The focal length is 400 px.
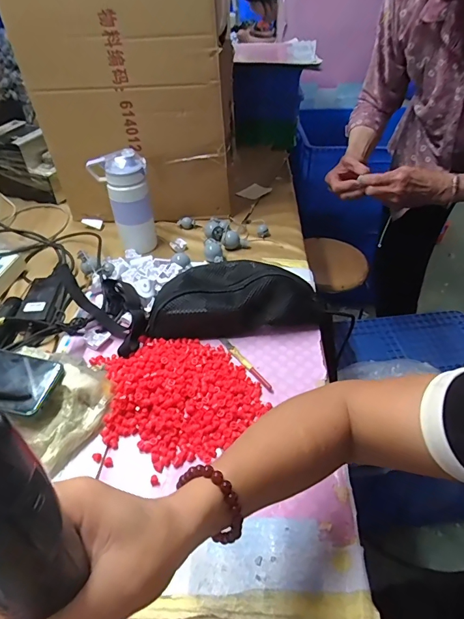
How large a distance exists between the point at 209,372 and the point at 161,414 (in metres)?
0.09

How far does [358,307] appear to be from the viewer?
1845 mm

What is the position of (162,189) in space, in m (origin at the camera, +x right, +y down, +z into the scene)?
(-0.155, -0.268, 0.883)

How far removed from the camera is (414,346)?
1.22 meters

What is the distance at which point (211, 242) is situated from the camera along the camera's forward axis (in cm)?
79.5

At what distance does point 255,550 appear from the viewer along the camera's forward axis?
1.288 feet

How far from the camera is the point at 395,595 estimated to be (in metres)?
0.50

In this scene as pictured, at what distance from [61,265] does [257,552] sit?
502 mm

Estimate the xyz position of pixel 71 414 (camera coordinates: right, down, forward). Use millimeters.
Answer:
(-192, 126, 477)

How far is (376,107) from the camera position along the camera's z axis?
3.249 feet

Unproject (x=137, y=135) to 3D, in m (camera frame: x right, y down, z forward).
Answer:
(-0.193, -0.357, 0.807)

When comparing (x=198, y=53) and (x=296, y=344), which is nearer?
(x=296, y=344)

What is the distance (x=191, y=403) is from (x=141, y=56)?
64.0 centimetres

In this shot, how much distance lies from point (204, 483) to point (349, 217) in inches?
61.07

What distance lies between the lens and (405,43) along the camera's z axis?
88.2cm

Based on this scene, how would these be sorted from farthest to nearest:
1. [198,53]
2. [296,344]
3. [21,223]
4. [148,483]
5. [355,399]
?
[21,223] → [198,53] → [296,344] → [148,483] → [355,399]

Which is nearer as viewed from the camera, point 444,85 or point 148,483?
point 148,483

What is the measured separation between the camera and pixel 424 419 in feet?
0.94

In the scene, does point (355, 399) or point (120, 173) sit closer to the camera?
point (355, 399)

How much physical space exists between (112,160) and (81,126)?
0.16 m

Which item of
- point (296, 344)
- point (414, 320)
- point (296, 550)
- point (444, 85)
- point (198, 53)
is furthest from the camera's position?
point (414, 320)

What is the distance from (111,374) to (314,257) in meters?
1.18

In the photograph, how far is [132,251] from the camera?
0.78 metres
